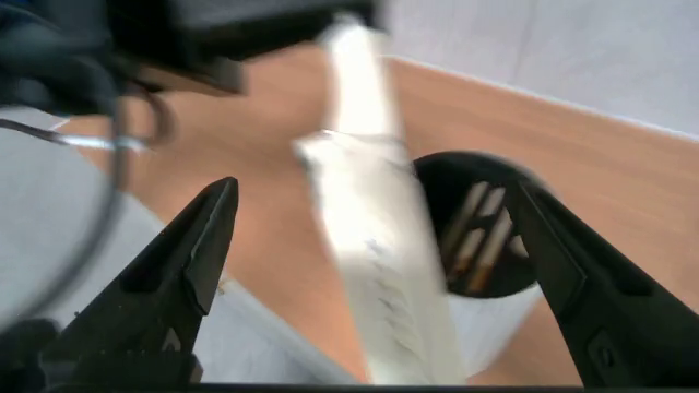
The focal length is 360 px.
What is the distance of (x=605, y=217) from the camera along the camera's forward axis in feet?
1.58

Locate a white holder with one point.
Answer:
(488, 312)

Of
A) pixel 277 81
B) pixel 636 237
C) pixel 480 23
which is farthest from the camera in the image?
pixel 277 81

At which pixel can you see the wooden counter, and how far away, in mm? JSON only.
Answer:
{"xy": [612, 130], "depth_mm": 572}

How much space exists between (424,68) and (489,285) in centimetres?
60.2

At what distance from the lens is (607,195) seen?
1.662 feet

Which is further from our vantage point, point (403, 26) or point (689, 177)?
point (403, 26)

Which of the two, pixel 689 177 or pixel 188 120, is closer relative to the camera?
pixel 689 177

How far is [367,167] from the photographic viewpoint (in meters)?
0.12

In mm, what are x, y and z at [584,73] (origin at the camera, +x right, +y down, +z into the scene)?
(382, -196, 561)

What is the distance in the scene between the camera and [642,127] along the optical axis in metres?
0.56

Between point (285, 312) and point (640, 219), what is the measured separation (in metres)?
0.49

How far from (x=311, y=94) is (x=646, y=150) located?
0.59 m

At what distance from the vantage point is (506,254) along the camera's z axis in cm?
25.3

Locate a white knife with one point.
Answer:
[376,240]

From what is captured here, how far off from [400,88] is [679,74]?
43.3 centimetres

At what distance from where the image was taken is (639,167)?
1.746 feet

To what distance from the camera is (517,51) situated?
1.988ft

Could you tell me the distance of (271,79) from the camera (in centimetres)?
81.3

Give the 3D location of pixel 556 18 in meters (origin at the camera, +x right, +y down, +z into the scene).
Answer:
(0.321, -0.272, 0.535)
